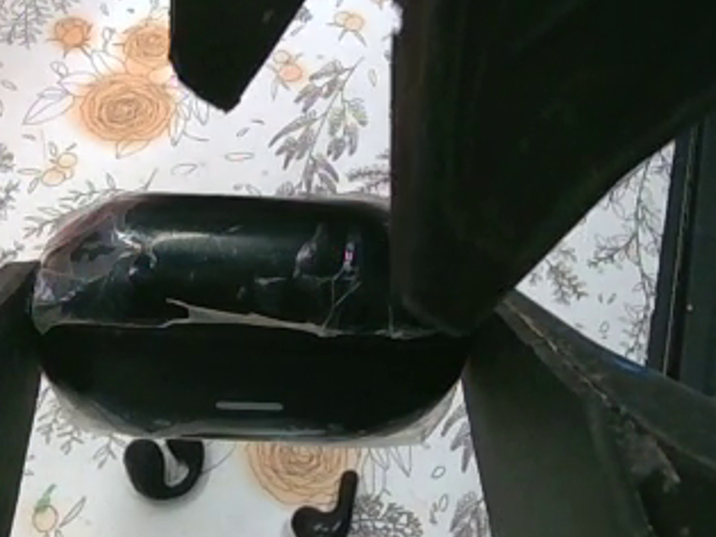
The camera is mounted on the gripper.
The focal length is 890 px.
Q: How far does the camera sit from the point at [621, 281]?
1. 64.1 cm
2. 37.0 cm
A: 2. 37.0 cm
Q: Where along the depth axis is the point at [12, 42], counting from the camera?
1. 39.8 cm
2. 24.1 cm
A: 1. 39.8 cm
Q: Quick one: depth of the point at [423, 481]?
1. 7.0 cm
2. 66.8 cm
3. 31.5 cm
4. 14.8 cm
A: 3. 31.5 cm
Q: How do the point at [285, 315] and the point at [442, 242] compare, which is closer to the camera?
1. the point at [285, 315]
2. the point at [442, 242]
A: 2. the point at [442, 242]
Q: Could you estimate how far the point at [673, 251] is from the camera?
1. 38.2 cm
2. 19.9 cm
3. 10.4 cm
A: 1. 38.2 cm
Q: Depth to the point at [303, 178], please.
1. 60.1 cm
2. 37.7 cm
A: 2. 37.7 cm
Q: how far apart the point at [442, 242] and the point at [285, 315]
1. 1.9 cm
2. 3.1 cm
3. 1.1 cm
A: 2. 3.1 cm
